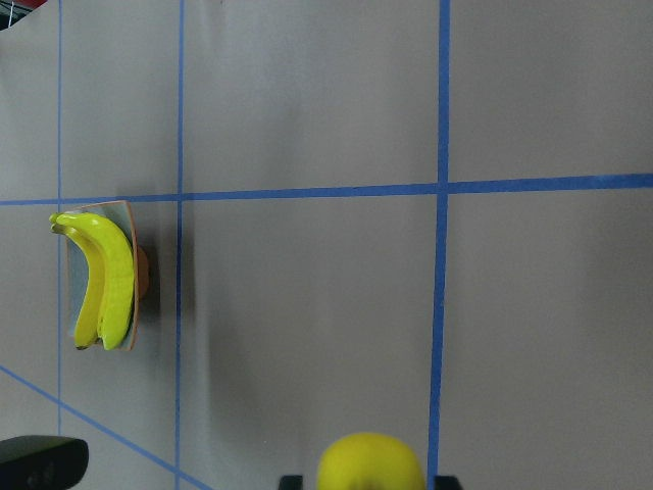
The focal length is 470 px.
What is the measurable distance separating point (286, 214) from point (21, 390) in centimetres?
91.0

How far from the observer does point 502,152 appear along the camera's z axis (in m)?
0.385

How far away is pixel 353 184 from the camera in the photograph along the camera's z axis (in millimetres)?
480

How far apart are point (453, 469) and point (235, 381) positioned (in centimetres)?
29.6

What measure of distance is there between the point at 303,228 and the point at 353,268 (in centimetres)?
8.0

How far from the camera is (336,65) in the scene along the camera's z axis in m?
0.489

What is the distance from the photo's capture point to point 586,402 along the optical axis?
1.151ft

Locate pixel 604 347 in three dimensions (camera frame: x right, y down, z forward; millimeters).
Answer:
(203, 76, 343)

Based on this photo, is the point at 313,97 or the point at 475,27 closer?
the point at 475,27

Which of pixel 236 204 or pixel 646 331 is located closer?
pixel 646 331

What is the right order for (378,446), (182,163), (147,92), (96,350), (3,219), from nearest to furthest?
1. (378,446)
2. (182,163)
3. (147,92)
4. (96,350)
5. (3,219)

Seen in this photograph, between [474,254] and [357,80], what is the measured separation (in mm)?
211

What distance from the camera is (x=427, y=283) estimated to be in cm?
43.1

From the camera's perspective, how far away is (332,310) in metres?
0.501

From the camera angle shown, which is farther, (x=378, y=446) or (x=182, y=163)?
(x=182, y=163)

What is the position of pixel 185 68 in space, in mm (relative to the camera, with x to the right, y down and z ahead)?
(-197, -243, 654)

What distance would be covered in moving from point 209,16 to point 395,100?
32.1cm

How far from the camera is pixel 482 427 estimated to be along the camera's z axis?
0.402 meters

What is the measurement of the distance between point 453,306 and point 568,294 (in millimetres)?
94

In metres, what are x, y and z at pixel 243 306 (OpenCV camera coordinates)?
(-0.105, 0.079, 0.590)

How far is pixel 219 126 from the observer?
0.610m

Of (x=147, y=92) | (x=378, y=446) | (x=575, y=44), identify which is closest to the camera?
(x=378, y=446)

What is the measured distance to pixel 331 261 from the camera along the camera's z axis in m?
0.500
